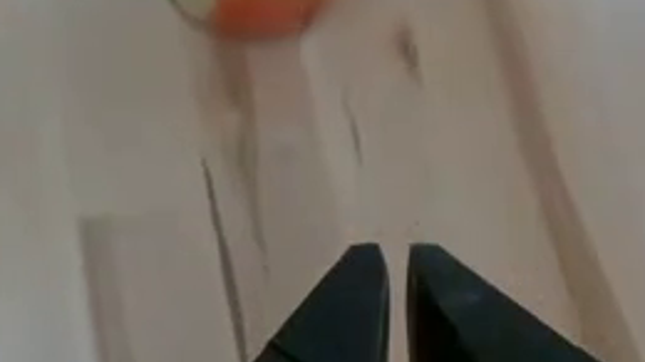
> Give the depth of the point at (93, 236) relative to the camera.
around 26.5 cm
> What depth does the camera see the point at (40, 207) at?
around 26.4 cm
> Could you estimate how far the point at (217, 204) is from the camera?
around 27.6 cm
> Please compute the straight-line distance between the point at (207, 251) and the point at (217, 204).
around 1.6 cm
> closer one? the point at (93, 207) / the point at (517, 95)
the point at (93, 207)
> what is distance of the point at (187, 120) to the camera
around 28.2 cm
> the depth at the point at (207, 251)?
around 27.1 cm
